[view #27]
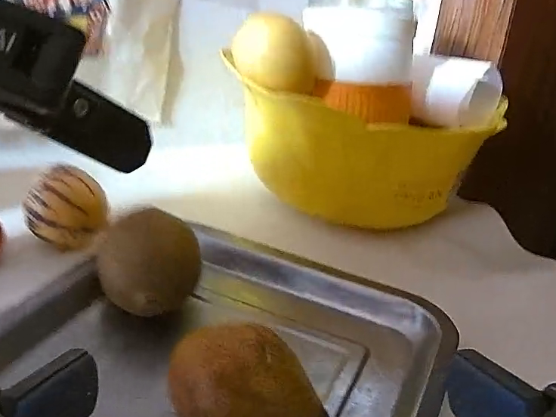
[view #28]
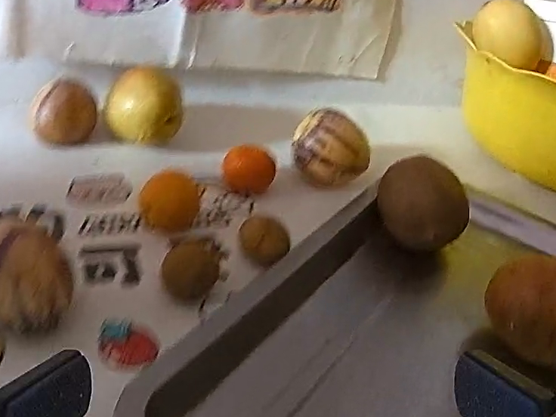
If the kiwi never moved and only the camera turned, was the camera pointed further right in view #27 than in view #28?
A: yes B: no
A
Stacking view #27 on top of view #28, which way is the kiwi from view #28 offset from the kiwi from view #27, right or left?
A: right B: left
A
